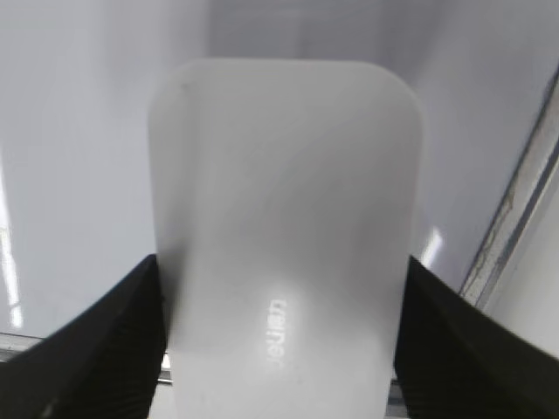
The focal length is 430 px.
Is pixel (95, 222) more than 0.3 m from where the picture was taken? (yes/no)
no

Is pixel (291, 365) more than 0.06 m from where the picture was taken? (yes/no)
yes

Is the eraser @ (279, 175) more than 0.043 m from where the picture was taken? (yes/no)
yes

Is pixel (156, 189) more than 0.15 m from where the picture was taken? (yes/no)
no

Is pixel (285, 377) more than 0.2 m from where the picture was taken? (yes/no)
no

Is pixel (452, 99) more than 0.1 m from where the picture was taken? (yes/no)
yes

